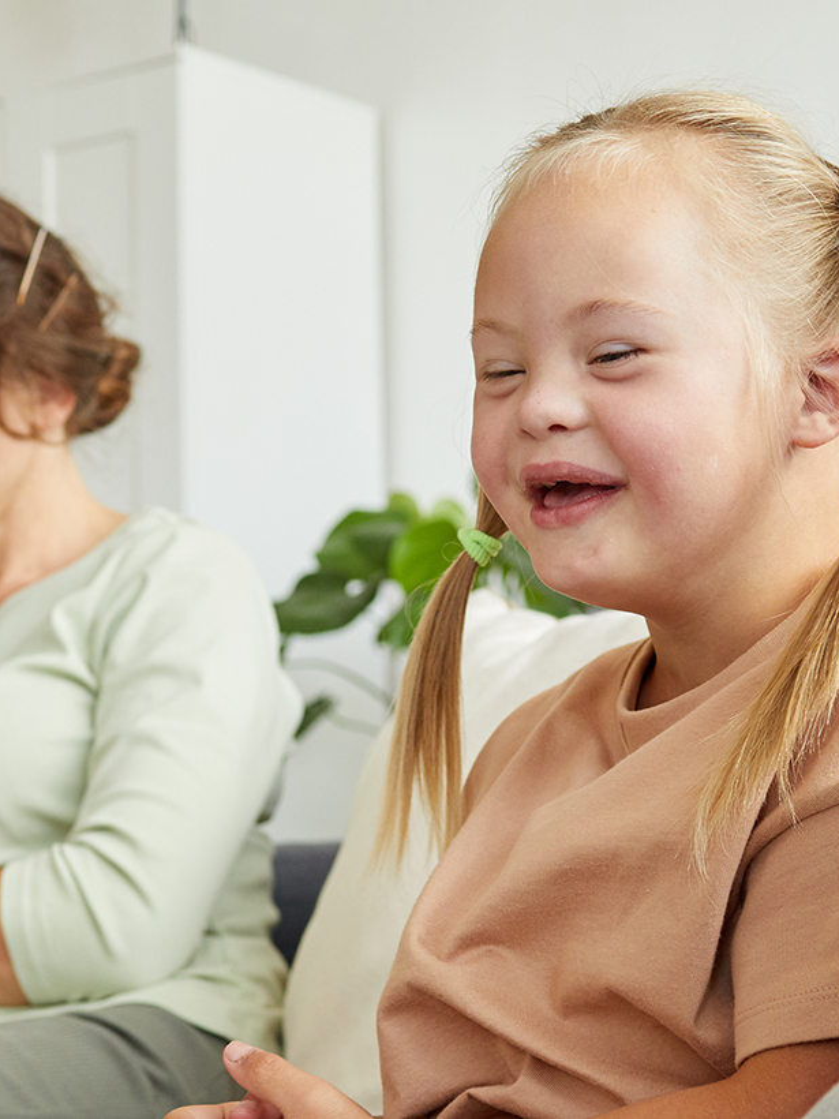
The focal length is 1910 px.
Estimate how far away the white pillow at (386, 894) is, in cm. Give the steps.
Endpoints: (618, 609), (347, 1096)
True span ≈ 39.5 cm
Span in the image = √((618 − 347)² + (1096 − 609)²) = 557 px
Distance = focal length × true span / span in the image = 1910 × 39.5 / 557 = 135.4 cm
